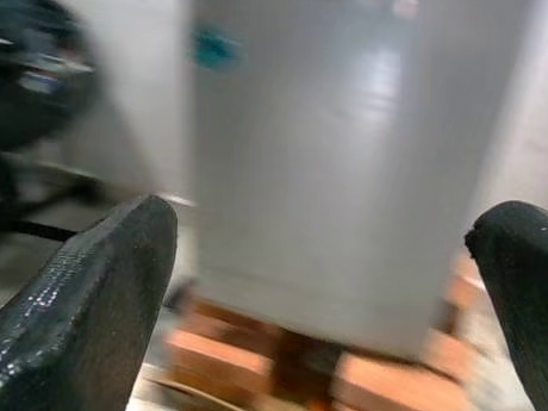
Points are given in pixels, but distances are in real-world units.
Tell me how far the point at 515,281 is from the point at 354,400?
786mm

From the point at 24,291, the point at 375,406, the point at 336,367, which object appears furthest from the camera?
the point at 336,367

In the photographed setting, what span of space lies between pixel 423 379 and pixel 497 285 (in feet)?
2.602

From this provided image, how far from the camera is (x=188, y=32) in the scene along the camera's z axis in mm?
636

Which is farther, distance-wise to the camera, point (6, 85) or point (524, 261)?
point (6, 85)

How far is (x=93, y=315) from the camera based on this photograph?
0.222 feet

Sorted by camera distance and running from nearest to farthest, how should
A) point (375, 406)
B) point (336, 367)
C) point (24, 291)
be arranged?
1. point (24, 291)
2. point (375, 406)
3. point (336, 367)

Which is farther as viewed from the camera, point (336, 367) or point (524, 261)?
point (336, 367)

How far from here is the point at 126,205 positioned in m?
0.095

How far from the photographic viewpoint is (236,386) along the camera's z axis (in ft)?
2.980

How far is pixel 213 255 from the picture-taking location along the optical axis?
823 millimetres

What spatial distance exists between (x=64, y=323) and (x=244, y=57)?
0.601 meters

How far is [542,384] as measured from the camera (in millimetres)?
78

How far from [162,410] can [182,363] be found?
0.094 meters

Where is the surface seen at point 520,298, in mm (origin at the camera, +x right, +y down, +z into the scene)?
(44, 17, 85)

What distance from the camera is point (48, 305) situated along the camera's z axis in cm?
6.3

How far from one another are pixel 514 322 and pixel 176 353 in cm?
90.1

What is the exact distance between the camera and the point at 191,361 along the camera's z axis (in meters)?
0.918

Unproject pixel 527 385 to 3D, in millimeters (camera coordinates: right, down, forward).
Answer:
(45, 32, 84)

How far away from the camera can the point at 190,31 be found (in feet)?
2.081

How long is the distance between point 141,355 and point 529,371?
0.070 metres

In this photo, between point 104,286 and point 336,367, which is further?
point 336,367

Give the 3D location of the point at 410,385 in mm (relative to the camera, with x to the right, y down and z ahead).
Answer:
(227, 299, 799)
